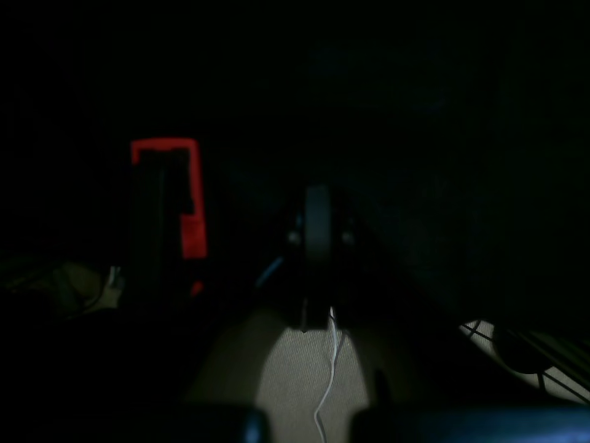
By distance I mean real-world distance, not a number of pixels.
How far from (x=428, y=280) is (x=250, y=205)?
0.320 ft

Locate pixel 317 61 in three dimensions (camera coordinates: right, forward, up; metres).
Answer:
(0.011, 0.153, 0.073)

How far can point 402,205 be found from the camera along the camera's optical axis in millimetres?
162

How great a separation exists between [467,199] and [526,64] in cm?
6.8

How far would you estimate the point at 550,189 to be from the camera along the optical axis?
15.9 centimetres

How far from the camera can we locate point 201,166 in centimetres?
15.8

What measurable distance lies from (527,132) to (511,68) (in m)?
0.031

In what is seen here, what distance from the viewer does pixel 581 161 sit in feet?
0.512

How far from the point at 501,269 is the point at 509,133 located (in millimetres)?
68

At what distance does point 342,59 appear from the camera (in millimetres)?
152

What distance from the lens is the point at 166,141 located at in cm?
15.3

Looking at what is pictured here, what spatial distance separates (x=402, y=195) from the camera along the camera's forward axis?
0.161 metres

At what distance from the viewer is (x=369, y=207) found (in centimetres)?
16.2

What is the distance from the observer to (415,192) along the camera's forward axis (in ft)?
0.526

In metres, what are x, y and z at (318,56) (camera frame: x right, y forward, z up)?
(0.011, 0.152, 0.075)

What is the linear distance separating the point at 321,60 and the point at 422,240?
0.323 feet

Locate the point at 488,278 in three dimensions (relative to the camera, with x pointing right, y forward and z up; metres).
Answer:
(0.101, 0.166, -0.029)

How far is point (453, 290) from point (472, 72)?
0.106 meters
